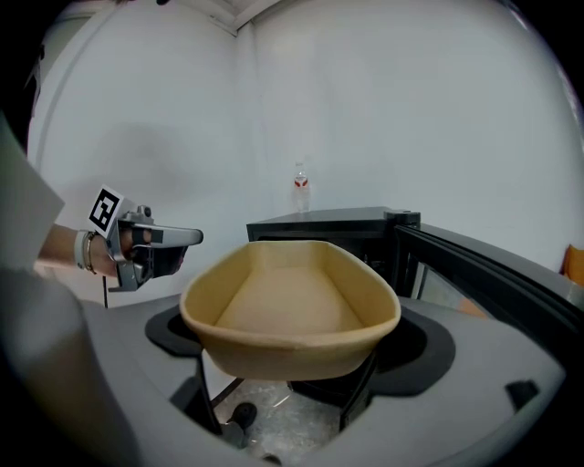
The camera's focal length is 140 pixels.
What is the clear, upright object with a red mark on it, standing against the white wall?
a plastic bottle
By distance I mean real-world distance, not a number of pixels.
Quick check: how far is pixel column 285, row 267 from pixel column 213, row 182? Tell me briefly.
62.8 centimetres
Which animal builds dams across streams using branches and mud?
the beaver
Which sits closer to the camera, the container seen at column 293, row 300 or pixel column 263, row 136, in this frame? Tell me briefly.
Going with the container seen at column 293, row 300.
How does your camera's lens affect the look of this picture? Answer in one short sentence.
The wide fisheye view bends straight lines and leaves the corners dark.
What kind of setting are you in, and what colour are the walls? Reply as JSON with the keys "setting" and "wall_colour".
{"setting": "indoor room", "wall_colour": "white"}
